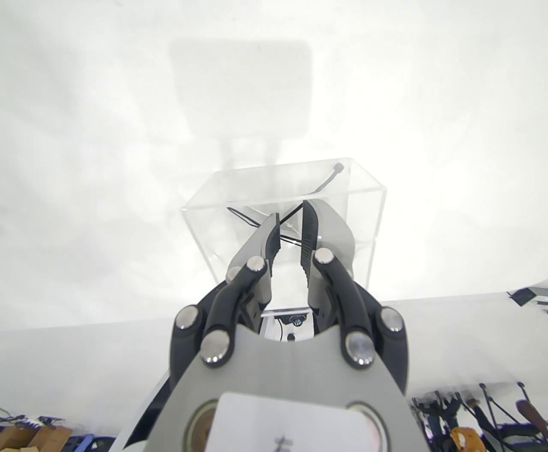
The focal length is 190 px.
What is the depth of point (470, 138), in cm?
11.4
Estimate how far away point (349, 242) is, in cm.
8.4
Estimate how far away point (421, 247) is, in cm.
16.0
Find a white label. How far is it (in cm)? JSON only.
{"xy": [246, 423], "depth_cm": 4.4}
